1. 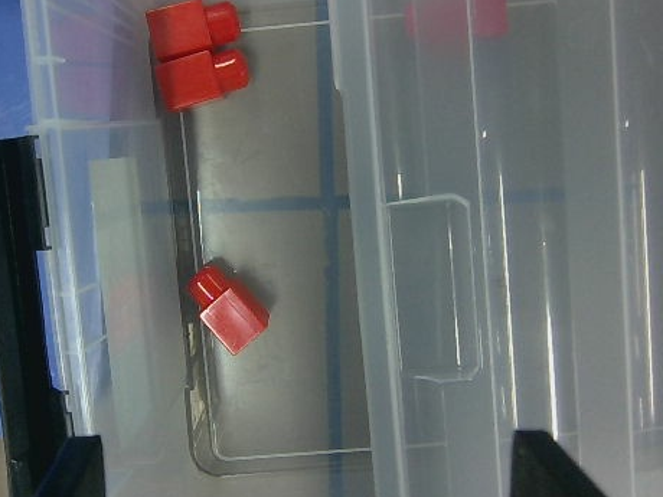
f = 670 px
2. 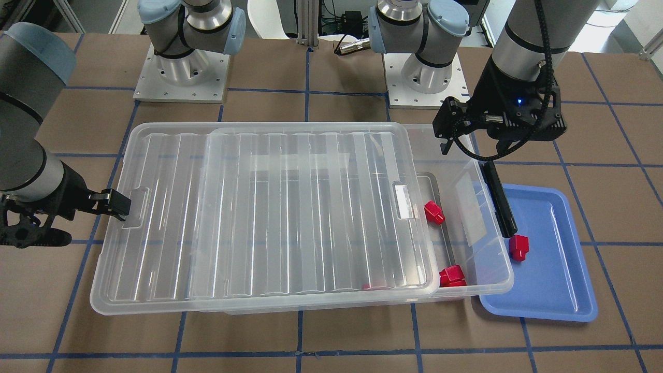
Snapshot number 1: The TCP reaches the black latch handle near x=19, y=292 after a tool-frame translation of 119 mm to the left, 3 mm up and 147 mm forward.
